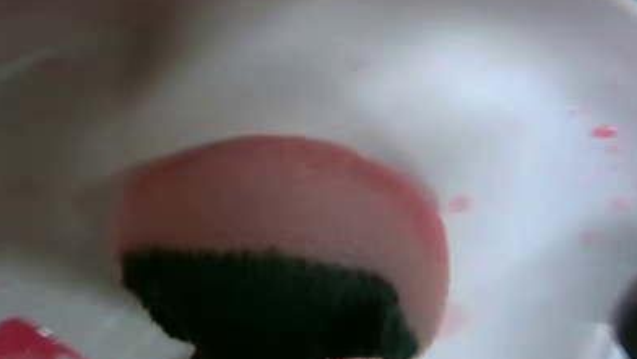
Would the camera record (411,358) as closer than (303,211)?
No

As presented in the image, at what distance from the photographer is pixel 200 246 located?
0.256 ft

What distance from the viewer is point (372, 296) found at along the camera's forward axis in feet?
0.287

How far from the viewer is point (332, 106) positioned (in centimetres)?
8.1

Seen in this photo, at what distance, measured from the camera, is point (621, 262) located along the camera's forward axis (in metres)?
0.113

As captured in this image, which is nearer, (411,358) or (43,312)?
(43,312)

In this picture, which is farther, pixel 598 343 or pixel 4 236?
pixel 598 343

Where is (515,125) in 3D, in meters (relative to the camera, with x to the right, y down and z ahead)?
(0.032, -0.009, 0.090)

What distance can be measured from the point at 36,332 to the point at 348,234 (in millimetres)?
56

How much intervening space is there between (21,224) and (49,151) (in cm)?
1.3

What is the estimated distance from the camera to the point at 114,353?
0.093 metres

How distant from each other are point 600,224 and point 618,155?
1.5 centimetres

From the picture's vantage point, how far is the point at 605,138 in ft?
0.314

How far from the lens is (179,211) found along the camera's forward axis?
0.256ft

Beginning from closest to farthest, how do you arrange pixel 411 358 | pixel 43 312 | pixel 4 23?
1. pixel 4 23
2. pixel 43 312
3. pixel 411 358

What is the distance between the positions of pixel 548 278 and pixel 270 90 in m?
0.069

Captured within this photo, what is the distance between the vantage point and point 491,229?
0.101 meters

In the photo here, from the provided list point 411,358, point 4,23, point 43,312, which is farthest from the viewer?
point 411,358

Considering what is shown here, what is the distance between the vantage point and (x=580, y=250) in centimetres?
10.8

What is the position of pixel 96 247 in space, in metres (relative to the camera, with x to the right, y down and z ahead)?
(-0.035, 0.011, 0.081)

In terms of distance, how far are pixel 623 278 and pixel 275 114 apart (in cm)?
8.2

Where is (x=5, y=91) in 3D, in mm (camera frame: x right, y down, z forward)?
(-43, -12, 67)
